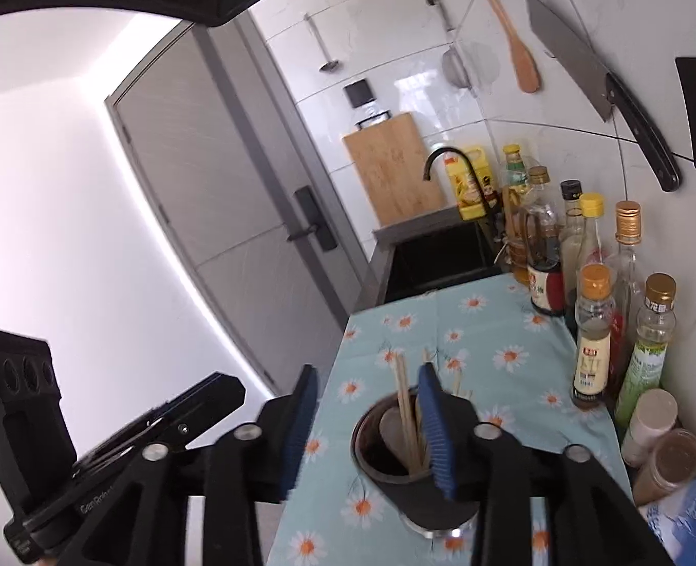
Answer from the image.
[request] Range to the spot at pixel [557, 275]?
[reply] It's 436 mm away.
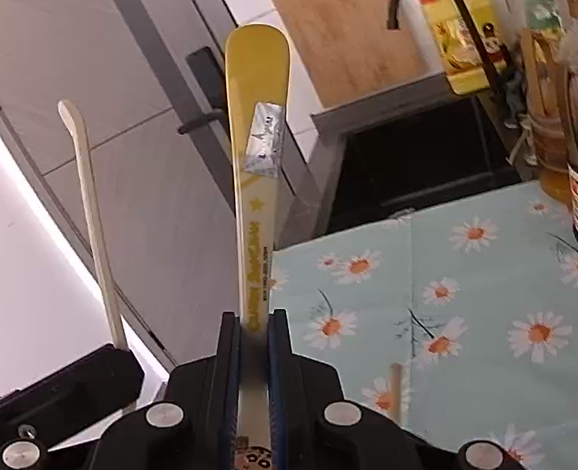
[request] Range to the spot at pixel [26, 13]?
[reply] It's 1071 mm away.
